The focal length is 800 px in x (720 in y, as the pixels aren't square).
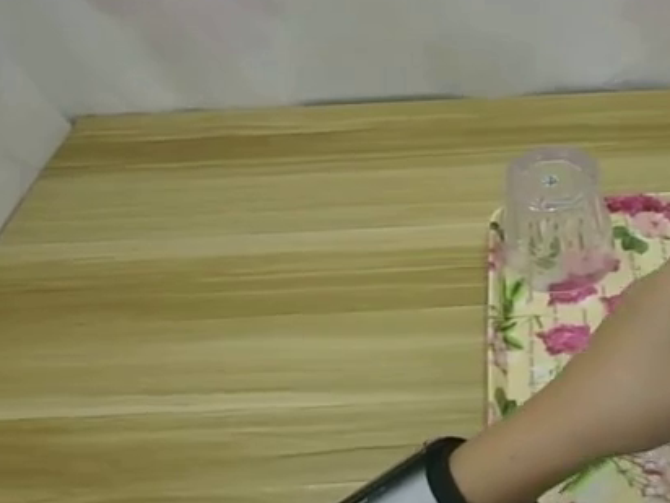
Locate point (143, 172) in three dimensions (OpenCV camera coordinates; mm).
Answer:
(-160, -78, 761)

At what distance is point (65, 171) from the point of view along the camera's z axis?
30.60 inches

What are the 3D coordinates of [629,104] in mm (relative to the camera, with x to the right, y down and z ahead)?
(269, -152, 698)

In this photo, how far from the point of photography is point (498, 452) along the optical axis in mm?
304

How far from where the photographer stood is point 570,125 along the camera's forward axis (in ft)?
2.279

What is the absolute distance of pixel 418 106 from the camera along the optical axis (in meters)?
0.765

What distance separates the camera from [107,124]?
82.6 cm

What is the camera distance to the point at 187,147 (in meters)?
0.783

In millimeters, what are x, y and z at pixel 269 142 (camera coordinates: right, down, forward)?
(-56, -111, 766)

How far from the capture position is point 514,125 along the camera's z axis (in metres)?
0.714

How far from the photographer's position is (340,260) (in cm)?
61.9

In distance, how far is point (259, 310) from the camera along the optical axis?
0.602m
